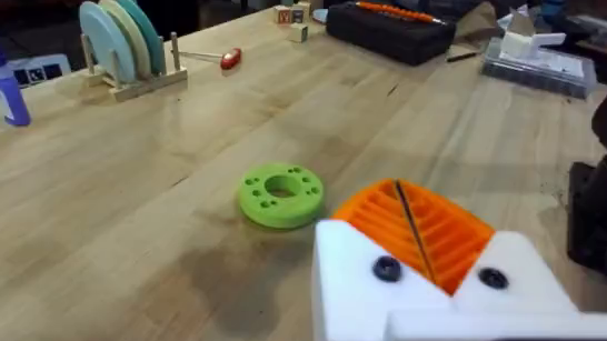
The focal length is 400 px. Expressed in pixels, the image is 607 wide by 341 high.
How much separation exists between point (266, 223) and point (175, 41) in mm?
380

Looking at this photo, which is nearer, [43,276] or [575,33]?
[43,276]

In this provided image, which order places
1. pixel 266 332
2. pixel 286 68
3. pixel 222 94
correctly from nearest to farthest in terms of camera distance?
1. pixel 266 332
2. pixel 222 94
3. pixel 286 68

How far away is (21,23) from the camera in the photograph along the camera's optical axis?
132.4cm

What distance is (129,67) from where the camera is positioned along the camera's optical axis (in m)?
0.551

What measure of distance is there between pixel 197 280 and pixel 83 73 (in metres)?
0.452

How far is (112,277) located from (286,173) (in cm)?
19.3

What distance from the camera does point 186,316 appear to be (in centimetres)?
31.2

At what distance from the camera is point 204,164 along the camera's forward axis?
469mm

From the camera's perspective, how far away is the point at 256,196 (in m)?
0.412

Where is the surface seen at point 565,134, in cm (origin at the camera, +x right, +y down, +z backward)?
(40.3, -5.5, -62.6)

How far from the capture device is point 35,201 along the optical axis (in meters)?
0.395

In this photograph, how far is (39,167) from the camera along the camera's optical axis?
43.8cm

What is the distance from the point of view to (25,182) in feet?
1.360

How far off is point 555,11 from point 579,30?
9.1cm

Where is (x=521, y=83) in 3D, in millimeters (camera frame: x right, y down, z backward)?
(415, -165, -773)

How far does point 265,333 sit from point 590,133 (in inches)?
24.06

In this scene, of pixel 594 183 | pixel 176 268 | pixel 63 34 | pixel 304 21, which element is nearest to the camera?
pixel 176 268

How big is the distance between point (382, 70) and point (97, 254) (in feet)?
1.930

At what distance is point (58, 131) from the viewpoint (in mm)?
494

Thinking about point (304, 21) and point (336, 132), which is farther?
point (304, 21)

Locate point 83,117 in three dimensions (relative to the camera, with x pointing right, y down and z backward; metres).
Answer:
(-0.288, -0.070, -0.528)

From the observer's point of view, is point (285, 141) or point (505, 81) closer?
point (285, 141)
